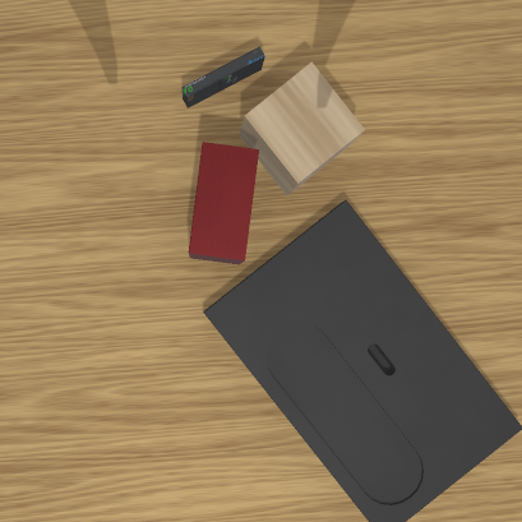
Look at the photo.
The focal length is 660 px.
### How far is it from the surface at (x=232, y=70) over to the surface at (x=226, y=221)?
95 millimetres.

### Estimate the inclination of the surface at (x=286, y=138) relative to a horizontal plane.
0°.

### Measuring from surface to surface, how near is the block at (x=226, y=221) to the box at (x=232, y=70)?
34 millimetres.

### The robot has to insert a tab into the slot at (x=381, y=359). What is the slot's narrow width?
8 millimetres.

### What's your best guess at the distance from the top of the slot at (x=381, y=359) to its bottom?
12 millimetres.

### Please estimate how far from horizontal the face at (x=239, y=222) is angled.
0°.

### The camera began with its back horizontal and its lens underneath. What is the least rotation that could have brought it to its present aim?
6°.

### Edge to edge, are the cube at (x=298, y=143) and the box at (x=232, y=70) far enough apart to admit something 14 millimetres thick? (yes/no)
Yes.

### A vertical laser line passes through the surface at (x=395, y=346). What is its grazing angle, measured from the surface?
90°.

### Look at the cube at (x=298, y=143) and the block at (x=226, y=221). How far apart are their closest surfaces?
6 millimetres.

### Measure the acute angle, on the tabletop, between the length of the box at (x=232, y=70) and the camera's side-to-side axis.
28°.

